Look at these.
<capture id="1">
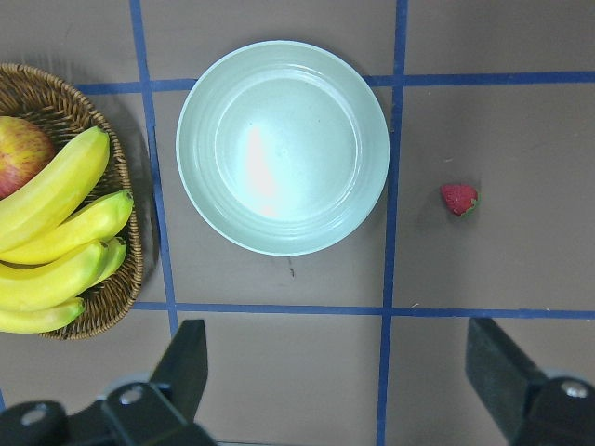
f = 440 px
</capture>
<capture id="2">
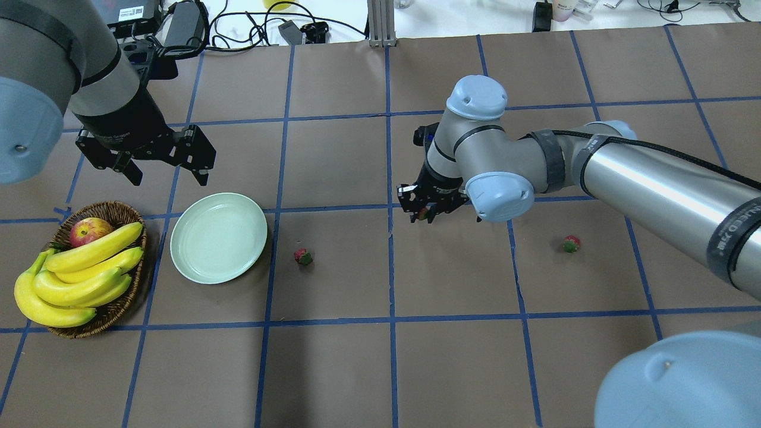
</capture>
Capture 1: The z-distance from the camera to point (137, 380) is 525 mm.
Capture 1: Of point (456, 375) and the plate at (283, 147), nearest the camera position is the plate at (283, 147).
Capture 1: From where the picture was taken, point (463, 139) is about 410 mm away.
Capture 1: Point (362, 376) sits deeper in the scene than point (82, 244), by 99 mm.
